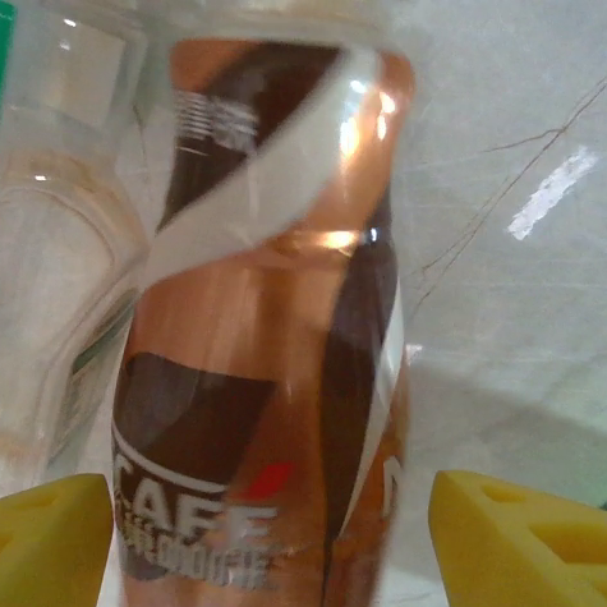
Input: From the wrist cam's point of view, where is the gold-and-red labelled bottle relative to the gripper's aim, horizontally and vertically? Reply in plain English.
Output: Pointing the fingers straight at the gold-and-red labelled bottle calls for a shift of 0.002m to the left and 0.029m up.
